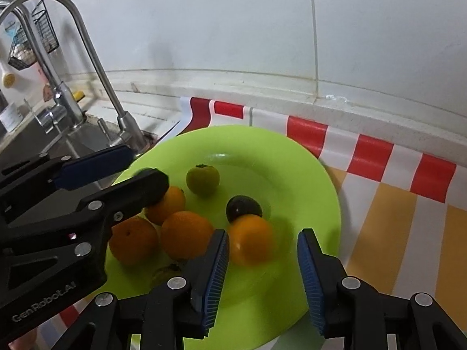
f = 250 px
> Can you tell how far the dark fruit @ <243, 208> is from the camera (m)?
The camera is 0.178 metres from the dark fruit @ <243, 208>.
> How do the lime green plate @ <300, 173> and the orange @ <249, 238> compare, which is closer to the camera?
Going with the orange.
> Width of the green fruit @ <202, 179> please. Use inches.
Around 1.2 inches, I'd say.
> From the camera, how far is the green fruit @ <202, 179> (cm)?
About 20.6 centimetres from the camera.
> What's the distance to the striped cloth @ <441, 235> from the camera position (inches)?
I'd say 6.3 inches.
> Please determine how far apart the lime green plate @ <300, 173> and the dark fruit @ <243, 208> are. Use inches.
My estimate is 2.3 inches.
